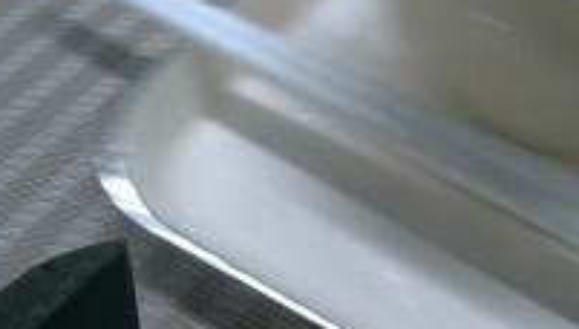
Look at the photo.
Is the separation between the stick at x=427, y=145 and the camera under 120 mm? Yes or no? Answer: no
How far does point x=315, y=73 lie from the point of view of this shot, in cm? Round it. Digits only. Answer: 15
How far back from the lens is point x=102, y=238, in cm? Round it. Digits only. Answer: 14
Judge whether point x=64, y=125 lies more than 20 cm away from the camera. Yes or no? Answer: no
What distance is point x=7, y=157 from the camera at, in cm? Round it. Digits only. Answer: 16
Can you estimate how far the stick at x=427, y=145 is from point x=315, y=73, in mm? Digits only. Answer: 32
